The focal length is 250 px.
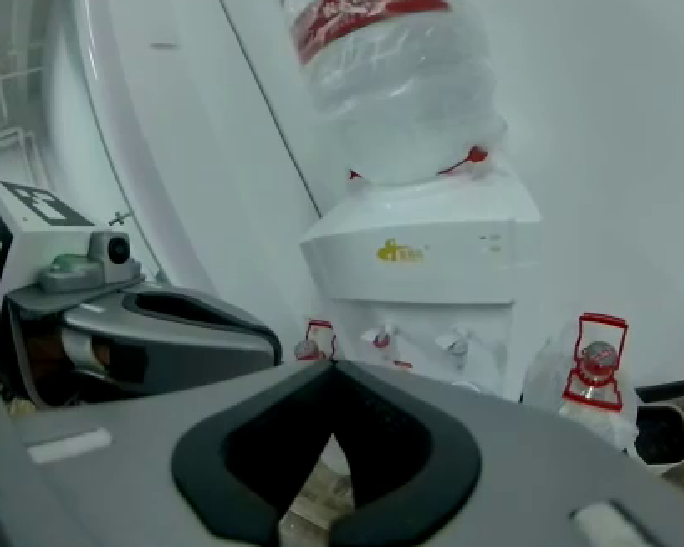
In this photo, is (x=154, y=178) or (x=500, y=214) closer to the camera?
(x=500, y=214)

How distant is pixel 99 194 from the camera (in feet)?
3.136

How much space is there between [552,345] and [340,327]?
486 mm

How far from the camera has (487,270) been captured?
24.5 cm

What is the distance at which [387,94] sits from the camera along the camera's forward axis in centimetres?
22.3

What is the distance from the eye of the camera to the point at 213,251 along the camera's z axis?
68.0 centimetres

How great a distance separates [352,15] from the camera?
0.174 m

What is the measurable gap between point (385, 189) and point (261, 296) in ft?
2.019

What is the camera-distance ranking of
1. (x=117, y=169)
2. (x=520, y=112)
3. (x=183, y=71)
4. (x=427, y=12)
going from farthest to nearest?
1. (x=183, y=71)
2. (x=117, y=169)
3. (x=520, y=112)
4. (x=427, y=12)

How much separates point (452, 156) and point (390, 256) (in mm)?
148

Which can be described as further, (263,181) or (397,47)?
(263,181)

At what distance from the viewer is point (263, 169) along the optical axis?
2.027 feet

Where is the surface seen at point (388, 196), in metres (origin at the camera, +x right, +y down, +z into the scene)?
(0.064, -0.103, 0.325)

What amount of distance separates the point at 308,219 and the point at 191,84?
548 millimetres

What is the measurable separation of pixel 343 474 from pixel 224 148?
110.0cm

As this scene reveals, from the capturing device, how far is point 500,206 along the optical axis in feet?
0.761

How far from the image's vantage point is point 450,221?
238mm

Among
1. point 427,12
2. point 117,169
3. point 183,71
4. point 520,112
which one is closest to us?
point 427,12

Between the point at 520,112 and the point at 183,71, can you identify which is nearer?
the point at 520,112

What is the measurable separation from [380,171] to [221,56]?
576mm

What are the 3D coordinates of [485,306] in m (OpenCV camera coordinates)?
(0.182, 0.046, 0.299)

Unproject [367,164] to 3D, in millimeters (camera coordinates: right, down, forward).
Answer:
(35, -149, 325)

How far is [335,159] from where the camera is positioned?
1.710ft
